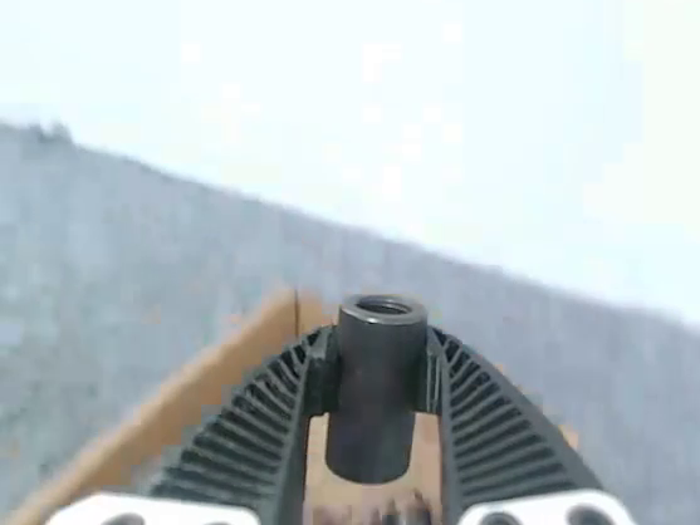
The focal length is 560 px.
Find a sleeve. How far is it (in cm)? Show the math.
Location: (375, 406)
Edges: (338, 385), (422, 393)
Span in the image = √((422 - 338)² + (393 - 385)²) = 84 px
True span ≈ 1.8 cm
Distance = focal length × true span / span in the image = 560 × 1.8 / 84 = 12.0 cm
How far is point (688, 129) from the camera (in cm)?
33.7
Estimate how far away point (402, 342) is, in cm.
11.4
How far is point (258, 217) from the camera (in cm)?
39.1
